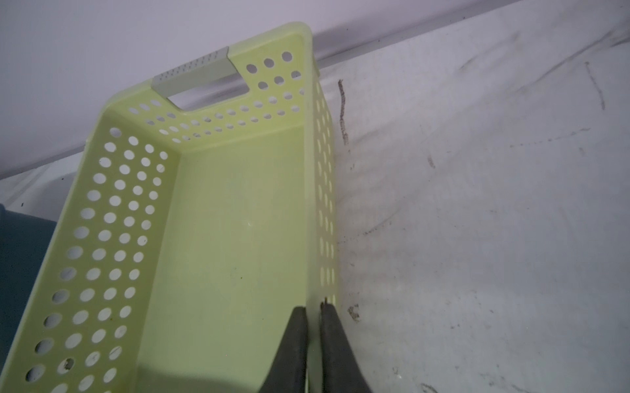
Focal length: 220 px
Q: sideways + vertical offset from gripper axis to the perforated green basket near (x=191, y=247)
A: 12 centimetres to the left, then 6 centimetres down
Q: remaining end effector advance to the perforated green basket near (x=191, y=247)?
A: ~11 centimetres
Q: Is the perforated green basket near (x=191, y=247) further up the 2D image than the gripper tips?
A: yes
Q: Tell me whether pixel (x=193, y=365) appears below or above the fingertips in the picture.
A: below
